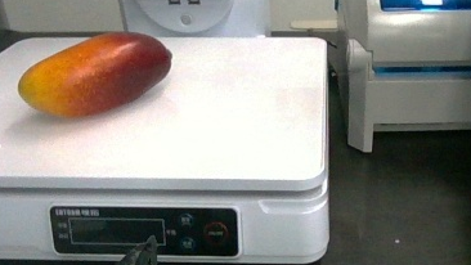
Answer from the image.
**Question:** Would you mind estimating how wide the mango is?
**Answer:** 0.056 metres.

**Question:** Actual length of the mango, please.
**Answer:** 0.115 metres.

